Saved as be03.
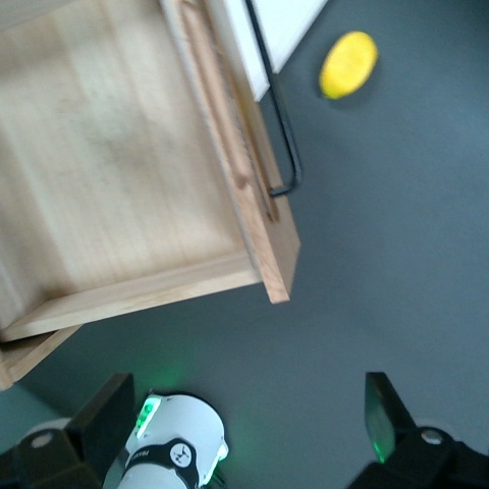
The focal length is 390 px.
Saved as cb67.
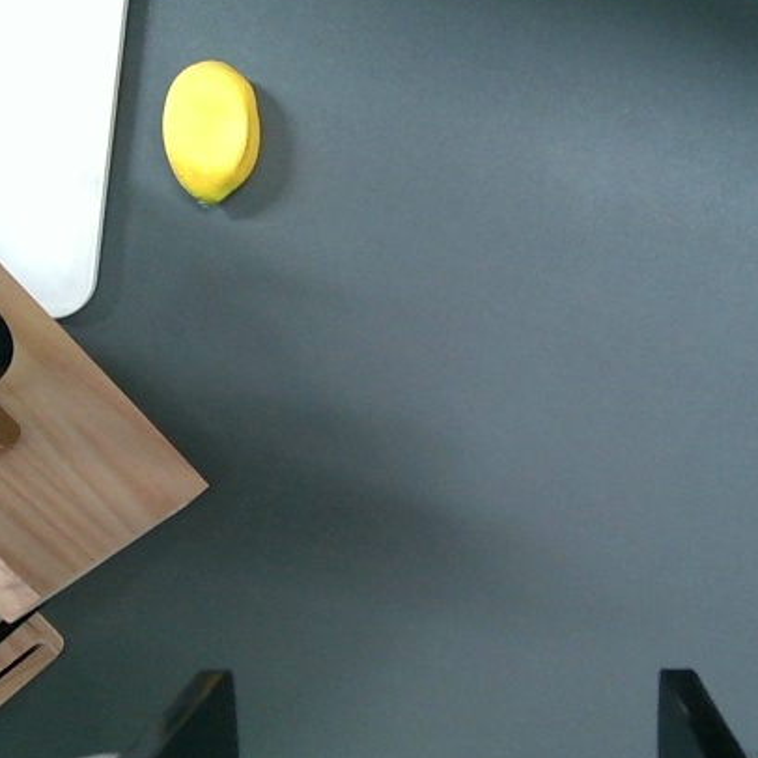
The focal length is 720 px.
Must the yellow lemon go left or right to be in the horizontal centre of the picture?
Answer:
right
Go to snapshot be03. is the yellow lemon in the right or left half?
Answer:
right
